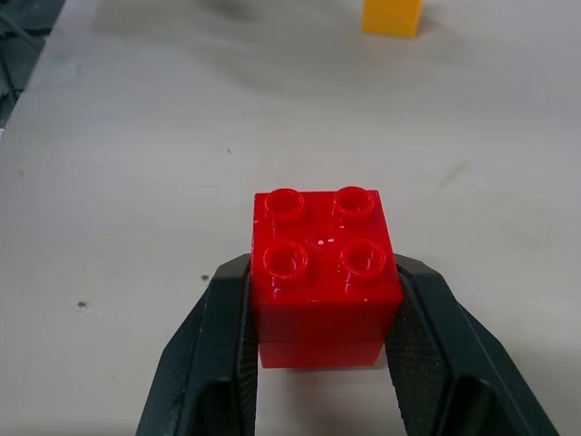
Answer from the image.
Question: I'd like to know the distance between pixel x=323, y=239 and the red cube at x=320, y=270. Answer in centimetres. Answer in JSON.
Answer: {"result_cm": 0.8}

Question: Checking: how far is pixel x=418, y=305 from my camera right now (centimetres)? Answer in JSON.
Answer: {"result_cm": 7.0}

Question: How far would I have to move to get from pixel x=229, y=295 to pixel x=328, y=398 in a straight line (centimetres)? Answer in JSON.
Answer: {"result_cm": 4.5}

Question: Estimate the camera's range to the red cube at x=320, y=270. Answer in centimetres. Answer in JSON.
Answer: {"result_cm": 7.7}

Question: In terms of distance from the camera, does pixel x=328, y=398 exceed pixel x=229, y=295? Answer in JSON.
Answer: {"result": true}

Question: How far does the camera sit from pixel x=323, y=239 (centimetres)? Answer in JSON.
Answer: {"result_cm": 8.2}

